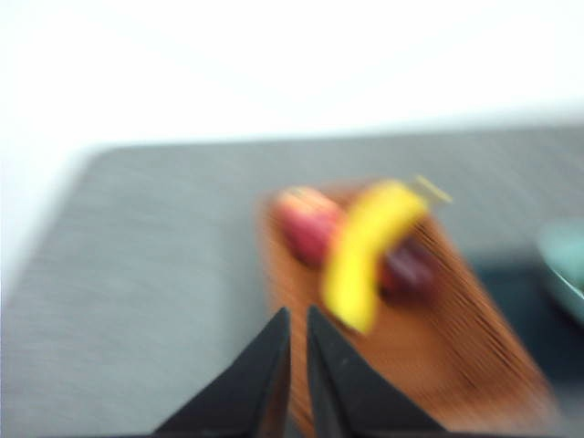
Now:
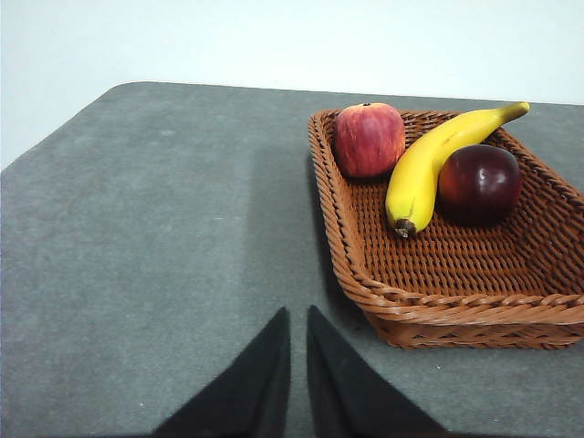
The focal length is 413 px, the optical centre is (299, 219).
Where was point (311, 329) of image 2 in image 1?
on the gripper
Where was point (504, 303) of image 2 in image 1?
hidden
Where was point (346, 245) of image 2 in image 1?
hidden
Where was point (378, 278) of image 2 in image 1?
hidden
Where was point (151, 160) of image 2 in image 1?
[132, 258]
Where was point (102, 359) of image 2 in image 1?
out of view
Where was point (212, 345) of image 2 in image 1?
out of view
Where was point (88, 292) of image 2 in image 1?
[98, 414]
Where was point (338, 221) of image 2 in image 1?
hidden
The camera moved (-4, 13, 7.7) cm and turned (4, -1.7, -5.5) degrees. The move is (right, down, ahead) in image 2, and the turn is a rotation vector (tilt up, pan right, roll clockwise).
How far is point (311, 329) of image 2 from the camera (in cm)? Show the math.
In image 1: it moves with the camera, so can't triangulate
Depth ~ 10.5 cm
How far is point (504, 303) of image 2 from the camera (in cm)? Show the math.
In image 1: hidden, so can't triangulate
Depth ~ 21.0 cm
